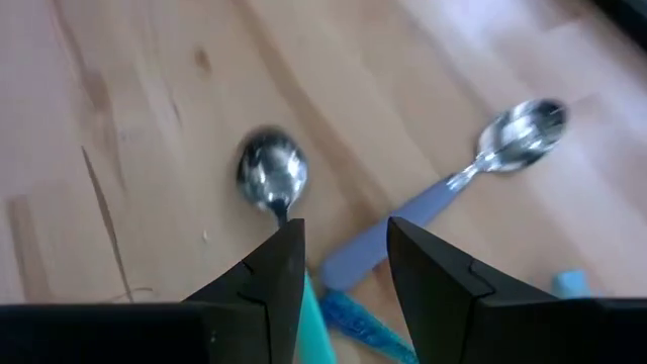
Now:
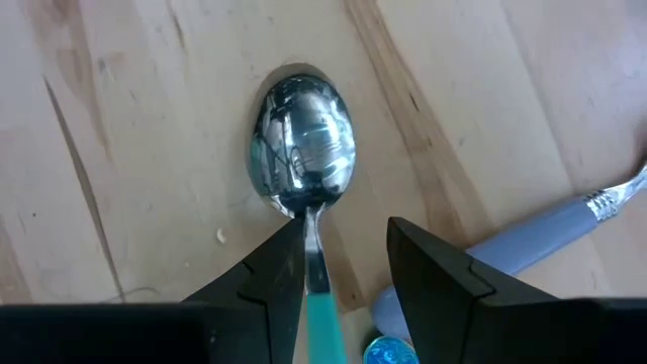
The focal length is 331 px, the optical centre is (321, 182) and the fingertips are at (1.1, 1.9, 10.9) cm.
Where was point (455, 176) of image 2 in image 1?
[364, 178]
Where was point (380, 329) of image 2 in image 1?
[328, 284]
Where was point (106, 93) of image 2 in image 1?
[125, 153]
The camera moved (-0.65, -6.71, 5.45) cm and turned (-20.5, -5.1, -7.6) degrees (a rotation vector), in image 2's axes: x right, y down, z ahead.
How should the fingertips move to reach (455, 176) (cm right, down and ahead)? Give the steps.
Match in image 1: (364, 178)
Lens distortion: small
Corrected for the turn = (364, 178) rotated by (20.5, 5.1, 7.6) degrees = (407, 61)
Disparity in y = 61 − 176 = -115 px
Pixels from centre = 61 − 182 = -121 px
Depth = (focal length × move down − pixels from centre × move ahead) / disparity = (331 × (-6.71) − (-121) × 5.45) / (-115) = (-2221.01 − (-659.45)) / (-115) = -1561.56 / (-115) = 13.6 cm
Right of the camera = (x − centre x) × depth / focal length = (455 − 321) × 13.6 / 331 = 5.5 cm
Down from the camera = (y − centre y) × depth / focal length = (176 − 182) × 13.6 / 331 = -0.2 cm
Offset = (right, down, depth) − fingertips = (5.5, -0.2, 13.6) − (1.1, 1.9, 10.9) = (4.4, -2.1, 2.7) cm
Would the fingertips close on that exact spot? no
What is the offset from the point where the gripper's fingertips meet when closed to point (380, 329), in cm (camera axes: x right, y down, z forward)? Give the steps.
Match in image 1: (328, 284)
Lens distortion: small
Corrected for the turn = (328, 284) rotated by (20.5, 5.1, 7.6) degrees = (352, 165)
Disparity in y = 165 − 329 = -164 px
Pixels from centre = 165 − 182 = -17 px
Depth = (focal length × move down − pixels from centre × move ahead) / disparity = (331 × (-6.71) − (-17) × 5.45) / (-164) = (-2221.01 − (-92.65)) / (-164) = -2128.36 / (-164) = 13.0 cm
Right of the camera = (x − centre x) × depth / focal length = (380 − 321) × 13.0 / 331 = 2.3 cm
Down from the camera = (y − centre y) × depth / focal length = (329 − 182) × 13.0 / 331 = 5.8 cm
Offset = (right, down, depth) − fingertips = (2.3, 5.8, 13.0) − (1.1, 1.9, 10.9) = (1.2, 3.9, 2.1) cm
Would the fingertips close on that exact spot? no
